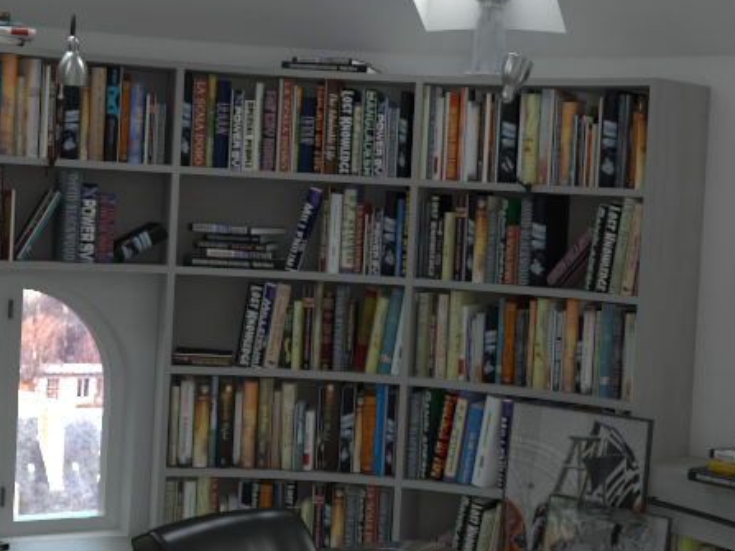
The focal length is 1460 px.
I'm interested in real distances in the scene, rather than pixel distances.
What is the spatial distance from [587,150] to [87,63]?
1.90 meters

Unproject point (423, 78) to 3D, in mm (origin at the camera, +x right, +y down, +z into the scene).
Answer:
(213, -748, 5511)

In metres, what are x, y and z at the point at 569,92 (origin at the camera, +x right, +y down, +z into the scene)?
(0.76, -0.69, 5.45)

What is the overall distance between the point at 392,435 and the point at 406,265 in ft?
2.17

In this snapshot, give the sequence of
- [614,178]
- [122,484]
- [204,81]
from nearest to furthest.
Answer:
[614,178] < [204,81] < [122,484]

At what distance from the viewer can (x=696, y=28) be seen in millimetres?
5171

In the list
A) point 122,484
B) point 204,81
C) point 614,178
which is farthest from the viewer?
point 122,484

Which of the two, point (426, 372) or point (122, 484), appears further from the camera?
point (122, 484)

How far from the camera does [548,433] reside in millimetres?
5287

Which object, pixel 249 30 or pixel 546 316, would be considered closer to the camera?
pixel 546 316

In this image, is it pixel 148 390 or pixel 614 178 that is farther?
pixel 148 390

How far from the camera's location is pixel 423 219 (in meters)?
5.59

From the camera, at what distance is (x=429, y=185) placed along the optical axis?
5519 mm

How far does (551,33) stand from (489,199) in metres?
0.68

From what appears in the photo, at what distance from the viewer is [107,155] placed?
18.1ft

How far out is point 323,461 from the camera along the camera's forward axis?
5702mm

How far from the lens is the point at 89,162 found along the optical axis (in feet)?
17.9

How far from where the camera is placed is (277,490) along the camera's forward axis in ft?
18.7

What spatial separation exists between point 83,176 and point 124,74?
1.57 feet

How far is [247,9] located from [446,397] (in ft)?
5.56

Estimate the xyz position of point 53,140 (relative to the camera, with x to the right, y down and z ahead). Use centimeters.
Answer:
(-115, -49, 542)

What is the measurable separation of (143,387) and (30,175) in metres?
0.95

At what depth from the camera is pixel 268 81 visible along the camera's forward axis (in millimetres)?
5888
